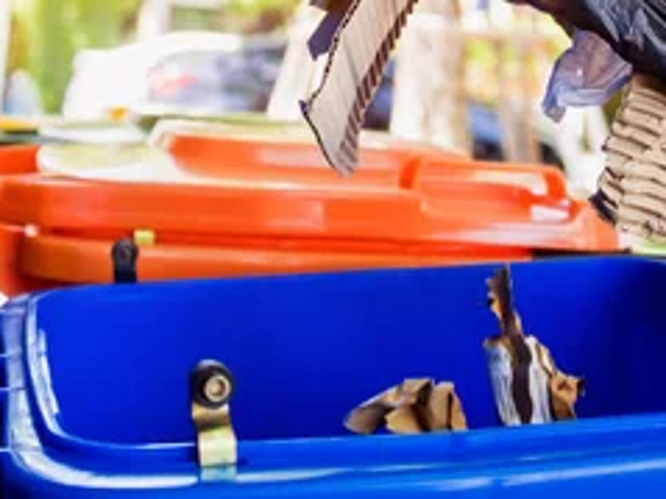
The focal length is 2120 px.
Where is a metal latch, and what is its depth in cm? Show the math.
Position in the image: (213, 419)
Edges: (207, 361), (218, 475)
Apparent size = √((218 − 207)² + (475 − 361)²) = 115 px
Actual size ≈ 6.2 cm
Distance = focal length × actual size / apparent size = 2120 × 6.2 / 115 = 114.3 cm
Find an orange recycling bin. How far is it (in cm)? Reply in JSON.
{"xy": [246, 210], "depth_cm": 188.0}
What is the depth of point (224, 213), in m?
1.88
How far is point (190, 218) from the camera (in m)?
1.87
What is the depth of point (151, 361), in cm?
149.5
